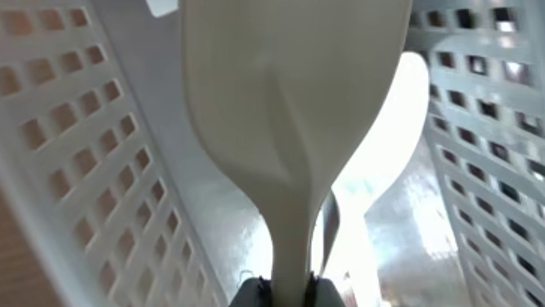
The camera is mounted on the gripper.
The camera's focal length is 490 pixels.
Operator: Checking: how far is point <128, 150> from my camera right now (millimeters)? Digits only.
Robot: 166
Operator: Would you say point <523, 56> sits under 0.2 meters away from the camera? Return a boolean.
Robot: True
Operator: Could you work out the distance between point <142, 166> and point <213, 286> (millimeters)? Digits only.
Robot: 62
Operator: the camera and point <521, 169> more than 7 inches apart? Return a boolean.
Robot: False
